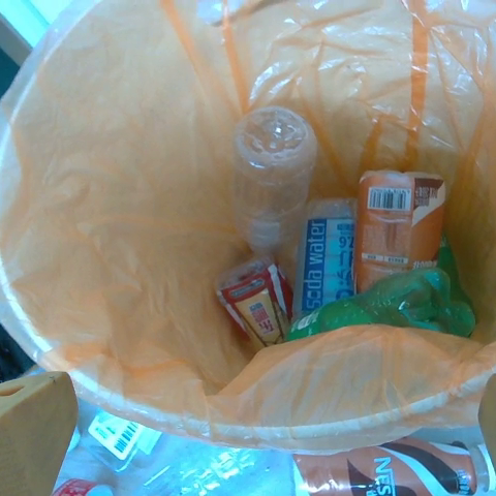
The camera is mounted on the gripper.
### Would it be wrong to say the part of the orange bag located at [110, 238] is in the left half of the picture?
no

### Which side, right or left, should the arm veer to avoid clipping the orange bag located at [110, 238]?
right

